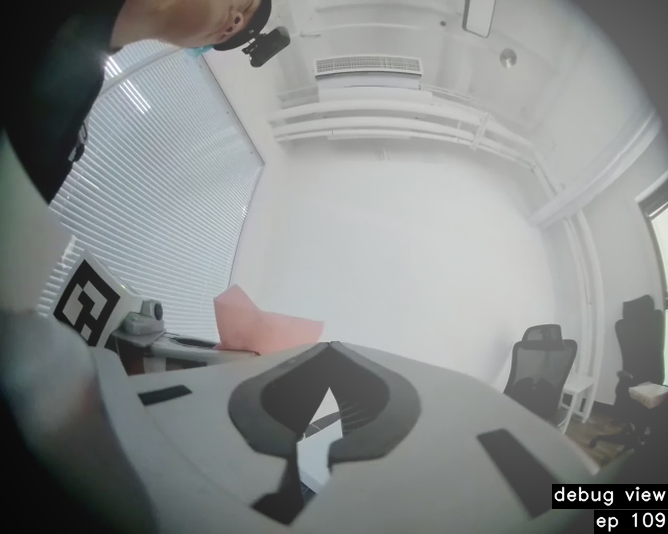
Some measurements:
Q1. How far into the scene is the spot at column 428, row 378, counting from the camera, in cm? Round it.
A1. 5 centimetres.

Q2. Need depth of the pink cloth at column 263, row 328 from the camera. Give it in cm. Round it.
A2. 15 centimetres.

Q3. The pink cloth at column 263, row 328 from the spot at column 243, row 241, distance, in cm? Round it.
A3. 112 centimetres.

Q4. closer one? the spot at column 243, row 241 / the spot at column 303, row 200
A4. The spot at column 243, row 241.

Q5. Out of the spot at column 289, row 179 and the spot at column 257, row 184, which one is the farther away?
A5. The spot at column 289, row 179.

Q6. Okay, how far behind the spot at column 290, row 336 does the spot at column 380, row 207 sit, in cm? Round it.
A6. 111 centimetres.

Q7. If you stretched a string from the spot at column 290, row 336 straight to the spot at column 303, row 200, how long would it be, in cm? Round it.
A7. 142 centimetres.

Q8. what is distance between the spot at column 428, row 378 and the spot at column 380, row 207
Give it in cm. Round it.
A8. 138 centimetres.

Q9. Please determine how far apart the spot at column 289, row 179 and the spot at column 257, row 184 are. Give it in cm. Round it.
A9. 45 centimetres.

